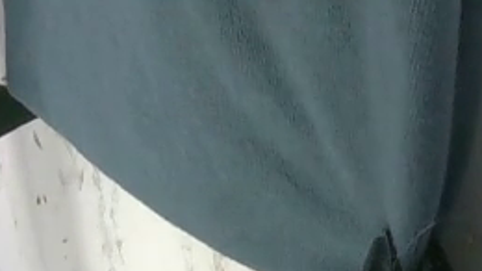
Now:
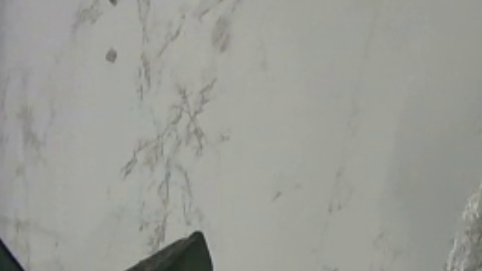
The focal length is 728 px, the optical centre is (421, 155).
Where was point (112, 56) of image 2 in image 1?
out of view
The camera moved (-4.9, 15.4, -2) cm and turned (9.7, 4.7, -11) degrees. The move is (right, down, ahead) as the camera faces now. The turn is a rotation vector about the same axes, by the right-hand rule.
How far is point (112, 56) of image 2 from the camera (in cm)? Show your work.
Match in image 1: out of view, so can't triangulate
Depth by eye: about 32.9 cm
